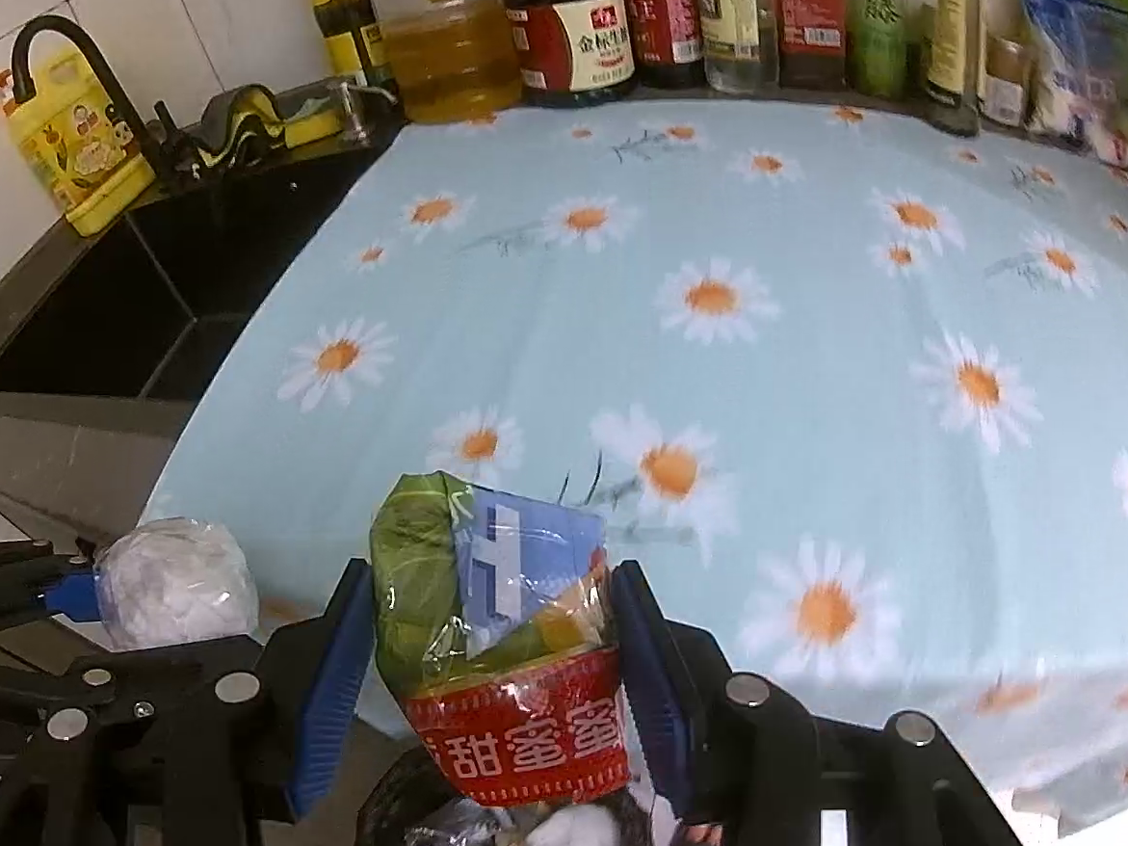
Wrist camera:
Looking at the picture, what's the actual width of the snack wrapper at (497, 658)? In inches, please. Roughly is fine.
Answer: The snack wrapper at (497, 658) measures 2in across.
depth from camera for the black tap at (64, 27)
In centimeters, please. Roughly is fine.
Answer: Looking through the camera, the black tap at (64, 27) is about 38cm away.
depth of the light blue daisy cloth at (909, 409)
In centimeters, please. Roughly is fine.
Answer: Looking through the camera, the light blue daisy cloth at (909, 409) is about 19cm away.
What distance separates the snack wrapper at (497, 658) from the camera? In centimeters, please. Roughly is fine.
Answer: The camera sees the snack wrapper at (497, 658) at a depth of 10cm.
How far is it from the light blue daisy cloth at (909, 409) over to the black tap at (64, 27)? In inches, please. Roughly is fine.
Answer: The distance from the light blue daisy cloth at (909, 409) to the black tap at (64, 27) is 30in.
